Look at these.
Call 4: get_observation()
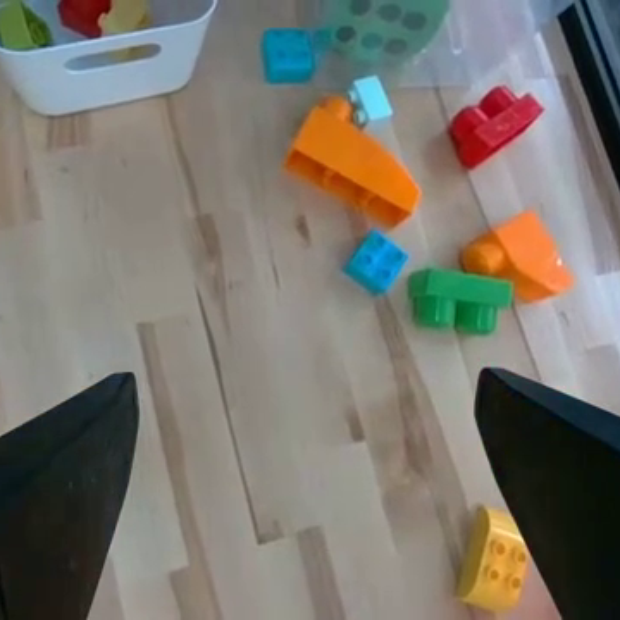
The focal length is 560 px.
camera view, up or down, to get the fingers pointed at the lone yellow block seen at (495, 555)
down
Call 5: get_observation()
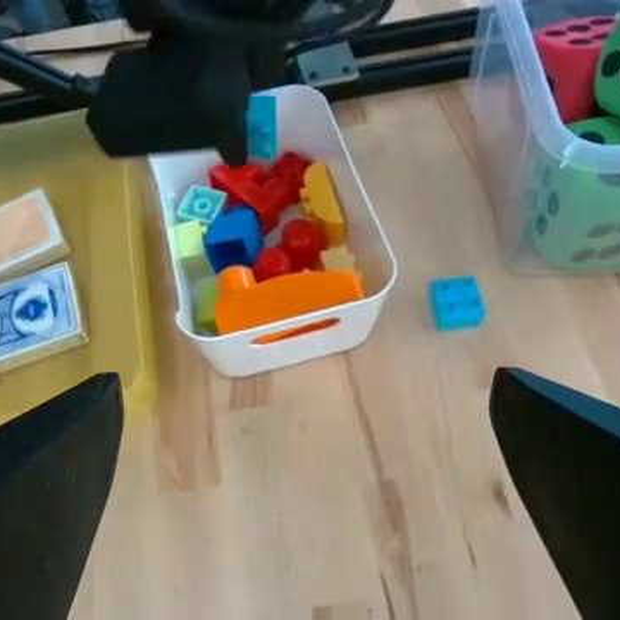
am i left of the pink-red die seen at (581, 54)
yes
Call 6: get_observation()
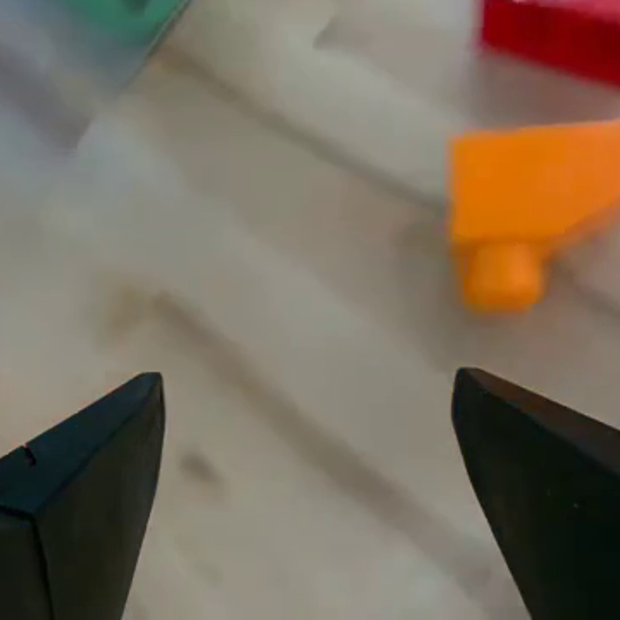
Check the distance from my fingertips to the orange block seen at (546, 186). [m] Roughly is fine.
approx. 0.12 metres
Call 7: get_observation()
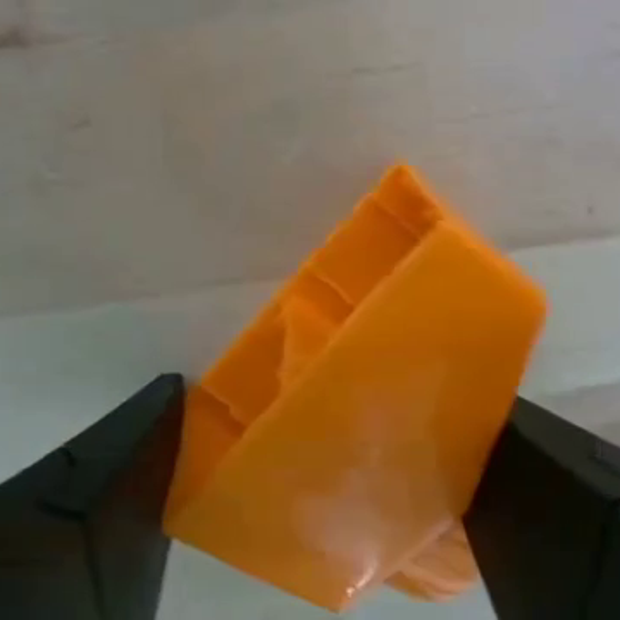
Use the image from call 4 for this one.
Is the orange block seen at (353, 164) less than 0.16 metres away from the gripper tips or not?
no
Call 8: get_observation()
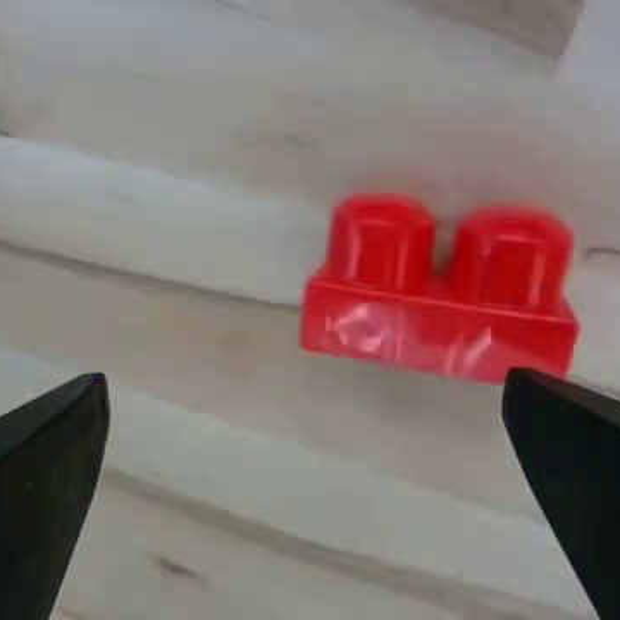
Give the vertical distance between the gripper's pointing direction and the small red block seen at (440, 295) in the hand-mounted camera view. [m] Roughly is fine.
up: 0.01 metres
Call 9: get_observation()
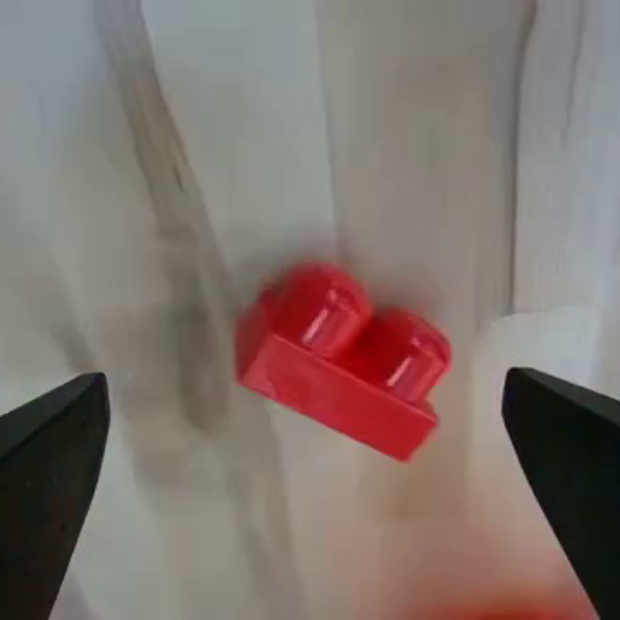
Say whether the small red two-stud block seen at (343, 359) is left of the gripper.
no
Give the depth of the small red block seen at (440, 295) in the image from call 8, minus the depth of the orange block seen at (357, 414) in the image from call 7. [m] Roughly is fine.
0.06 metres
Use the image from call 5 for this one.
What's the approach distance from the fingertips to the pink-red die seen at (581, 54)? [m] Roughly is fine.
approx. 0.33 metres
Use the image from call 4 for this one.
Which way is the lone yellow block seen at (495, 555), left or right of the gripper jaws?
right
